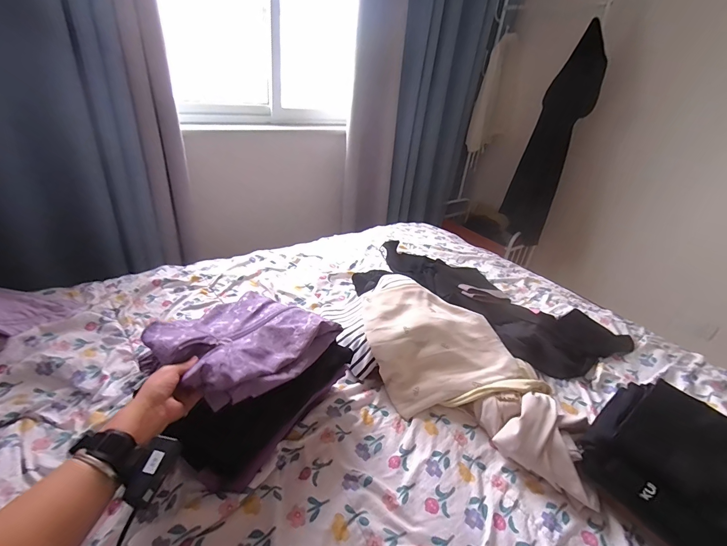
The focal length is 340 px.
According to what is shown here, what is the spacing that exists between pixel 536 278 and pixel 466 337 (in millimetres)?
607

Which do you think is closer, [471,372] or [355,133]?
[471,372]

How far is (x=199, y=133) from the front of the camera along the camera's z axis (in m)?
1.414

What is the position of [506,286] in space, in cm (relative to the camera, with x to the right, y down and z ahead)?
(50.3, 4.7, 121.5)

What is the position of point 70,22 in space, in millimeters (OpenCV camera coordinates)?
(-858, -733, 1012)

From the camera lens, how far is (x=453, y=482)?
0.618m

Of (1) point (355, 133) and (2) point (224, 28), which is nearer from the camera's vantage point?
(2) point (224, 28)

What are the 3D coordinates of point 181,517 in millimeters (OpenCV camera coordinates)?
(-269, 360, 509)

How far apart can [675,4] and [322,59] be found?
63.71 inches

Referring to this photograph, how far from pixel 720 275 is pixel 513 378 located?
160.6 centimetres

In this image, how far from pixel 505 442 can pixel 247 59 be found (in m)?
1.793

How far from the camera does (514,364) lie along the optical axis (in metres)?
0.795

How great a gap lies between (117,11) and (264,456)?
4.499 ft

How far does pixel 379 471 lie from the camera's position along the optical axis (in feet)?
2.085

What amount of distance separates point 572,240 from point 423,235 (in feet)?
4.374

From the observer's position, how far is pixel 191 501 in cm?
53.1

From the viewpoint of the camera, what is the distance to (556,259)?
2.365 meters

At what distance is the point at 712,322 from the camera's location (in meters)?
1.627

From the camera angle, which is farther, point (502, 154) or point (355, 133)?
point (502, 154)

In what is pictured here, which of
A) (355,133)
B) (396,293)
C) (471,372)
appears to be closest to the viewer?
(471,372)

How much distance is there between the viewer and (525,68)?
2.115 meters

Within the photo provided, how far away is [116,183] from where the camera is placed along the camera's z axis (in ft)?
4.441

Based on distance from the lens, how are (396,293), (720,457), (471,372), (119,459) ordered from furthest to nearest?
(396,293) > (471,372) > (720,457) > (119,459)
